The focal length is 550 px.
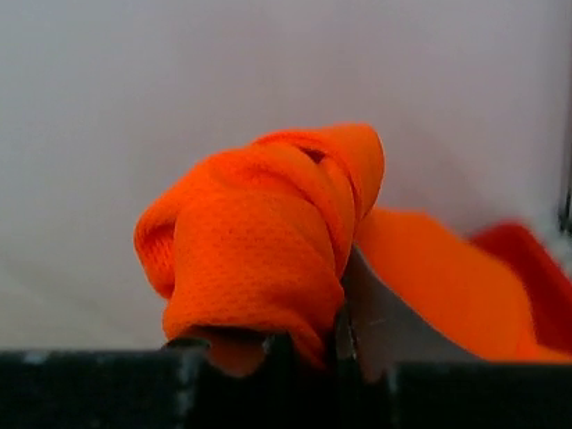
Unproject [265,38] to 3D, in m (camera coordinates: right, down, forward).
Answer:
(-0.012, -0.113, 0.353)

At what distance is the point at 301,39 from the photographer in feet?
1.179

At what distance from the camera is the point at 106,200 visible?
403mm

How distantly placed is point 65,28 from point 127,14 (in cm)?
3.5

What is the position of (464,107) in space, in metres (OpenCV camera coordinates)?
(0.141, -0.085, 0.428)

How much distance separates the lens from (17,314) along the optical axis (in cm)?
45.7

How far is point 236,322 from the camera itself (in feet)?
0.274

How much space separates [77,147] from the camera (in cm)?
37.0

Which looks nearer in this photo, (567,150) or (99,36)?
(99,36)

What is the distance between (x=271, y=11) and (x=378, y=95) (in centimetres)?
10.4

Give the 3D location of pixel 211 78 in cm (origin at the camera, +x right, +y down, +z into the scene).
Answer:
(-4.8, -8.9, 36.1)

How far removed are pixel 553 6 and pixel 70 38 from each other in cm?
32.7

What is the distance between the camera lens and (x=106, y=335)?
500mm

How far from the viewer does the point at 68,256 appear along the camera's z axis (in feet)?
1.404

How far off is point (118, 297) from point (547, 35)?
400 mm

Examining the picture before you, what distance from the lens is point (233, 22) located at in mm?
342

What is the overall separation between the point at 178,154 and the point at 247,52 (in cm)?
8.8

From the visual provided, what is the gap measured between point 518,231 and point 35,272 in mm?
437

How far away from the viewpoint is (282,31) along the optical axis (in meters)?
0.353

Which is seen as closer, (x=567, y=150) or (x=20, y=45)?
(x=20, y=45)
